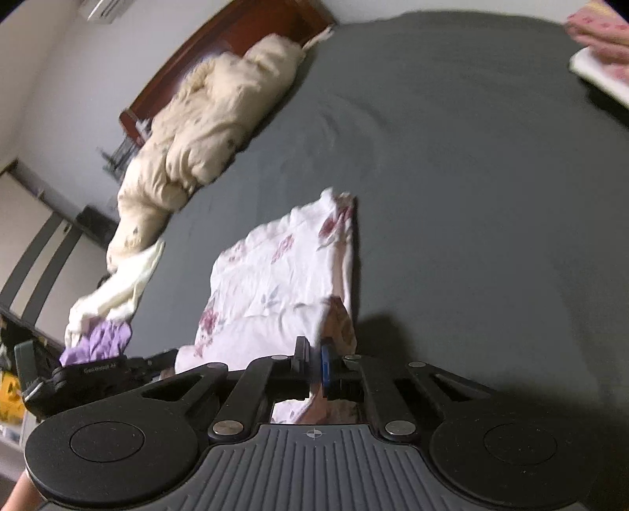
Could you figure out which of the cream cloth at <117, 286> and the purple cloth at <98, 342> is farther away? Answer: the cream cloth
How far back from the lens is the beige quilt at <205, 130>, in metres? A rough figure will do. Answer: 0.64 metres
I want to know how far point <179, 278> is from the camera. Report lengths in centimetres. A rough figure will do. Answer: 50 centimetres
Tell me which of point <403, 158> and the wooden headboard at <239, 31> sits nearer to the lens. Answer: point <403, 158>
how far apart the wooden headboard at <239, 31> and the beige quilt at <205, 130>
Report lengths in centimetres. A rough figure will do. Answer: 128 centimetres
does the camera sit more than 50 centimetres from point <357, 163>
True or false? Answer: false
